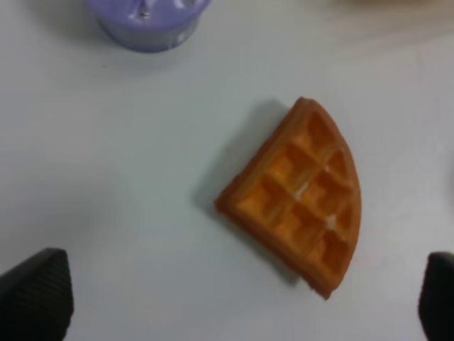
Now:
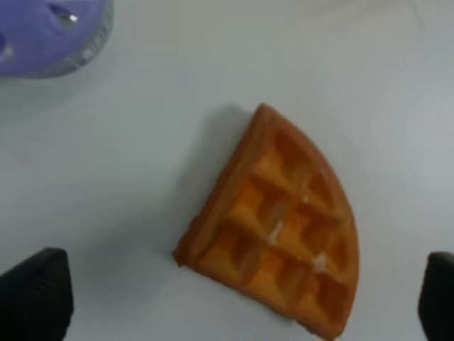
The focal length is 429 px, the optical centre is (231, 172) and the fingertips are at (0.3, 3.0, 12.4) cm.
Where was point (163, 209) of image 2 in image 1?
[208, 171]
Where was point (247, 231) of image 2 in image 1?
[280, 186]
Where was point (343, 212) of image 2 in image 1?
[353, 184]
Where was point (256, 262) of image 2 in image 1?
[282, 214]
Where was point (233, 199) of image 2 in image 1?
[272, 161]
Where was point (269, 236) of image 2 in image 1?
[296, 194]
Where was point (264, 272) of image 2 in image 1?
[284, 227]
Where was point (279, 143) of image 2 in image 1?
[311, 127]
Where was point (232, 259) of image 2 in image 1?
[262, 210]
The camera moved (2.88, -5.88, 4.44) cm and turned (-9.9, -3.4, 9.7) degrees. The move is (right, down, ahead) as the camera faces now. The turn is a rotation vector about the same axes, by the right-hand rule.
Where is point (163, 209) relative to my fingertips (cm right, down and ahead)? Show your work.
In image 1: (208, 171)
Lens distortion: small
Corrected for the turn = (208, 171) rotated by (9.9, 3.4, -9.7) degrees = (227, 98)
Parallax in y = 98 − 209 = -111 px
Pixels from centre = 98 − 172 = -74 px
Depth = (focal length × move down − pixels from centre × move ahead) ÷ parallax = (429 × (-5.88) − (-74) × 4.44) ÷ (-111) = (-2522.52 − (-328.56)) ÷ (-111) = -2193.96 ÷ (-111) = 19.8 cm
Right of the camera = (x − centre x) × depth ÷ focal length = (163 − 231) × 19.8 ÷ 429 = -3.1 cm
Down from the camera = (y − centre y) × depth ÷ focal length = (209 − 172) × 19.8 ÷ 429 = 1.7 cm
Offset = (right, down, depth) − fingertips = (-3.1, 1.7, 19.8) − (0.3, 3.0, 12.4) = (-3.4, -1.3, 7.4) cm
If I closed now, would that point be between the fingertips? no
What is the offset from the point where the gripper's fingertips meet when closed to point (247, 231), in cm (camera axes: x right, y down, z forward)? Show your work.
In image 1: (280, 186)
Lens distortion: small
Corrected for the turn = (280, 186) rotated by (9.9, 3.4, -9.7) degrees = (302, 101)
Parallax in y = 101 − 231 = -130 px
Pixels from centre = 101 − 172 = -71 px
Depth = (focal length × move down − pixels from centre × move ahead) ÷ parallax = (429 × (-5.88) − (-71) × 4.44) ÷ (-130) = (-2522.52 − (-315.24)) ÷ (-130) = -2207.28 ÷ (-130) = 17.0 cm
Right of the camera = (x − centre x) × depth ÷ focal length = (247 − 231) × 17.0 ÷ 429 = 0.6 cm
Down from the camera = (y − centre y) × depth ÷ focal length = (231 − 172) × 17.0 ÷ 429 = 2.3 cm
Offset = (right, down, depth) − fingertips = (0.6, 2.3, 17.0) − (0.3, 3.0, 12.4) = (0.3, -0.7, 4.6) cm
If I closed now, would that point be between the fingertips? no
